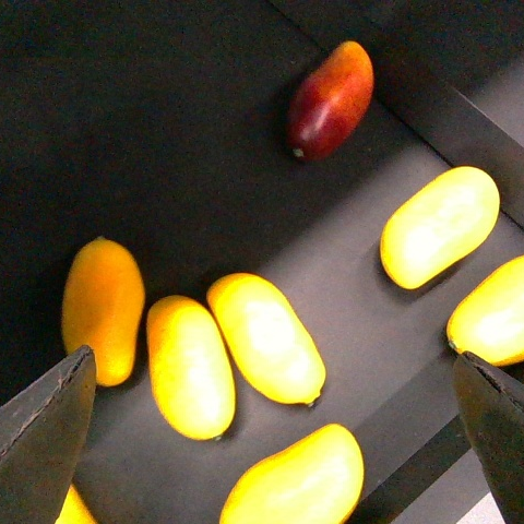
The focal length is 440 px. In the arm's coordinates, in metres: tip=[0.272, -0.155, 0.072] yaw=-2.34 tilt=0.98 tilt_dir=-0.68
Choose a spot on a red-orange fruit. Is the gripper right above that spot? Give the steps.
Red-orange fruit: at (331, 98)
Going straight down, the gripper lands at: (288, 440)
Error right in the image ~ 0.047 m
Error up in the image ~ 0.271 m
Image right, in the arm's axes = (cos(yaw), sin(yaw)) = (cos(-2.34), sin(-2.34)) = (-0.696, -0.718)
Image up, in the arm's axes = (-sin(yaw), cos(yaw)) = (0.718, -0.696)
Move = error right * image right + error up * image up = 0.047 * (-0.696, -0.718) + 0.271 * (0.718, -0.696) = (0.162, -0.222) m
New position = tip + move = (0.272, -0.155) + (0.162, -0.222) = (0.434, -0.377) m
Distance to move = sqrt(0.162**2 + (-0.222)**2) = 0.275 m
Lined up (within 0.02 m)? 0.275 >= 0.02, so no
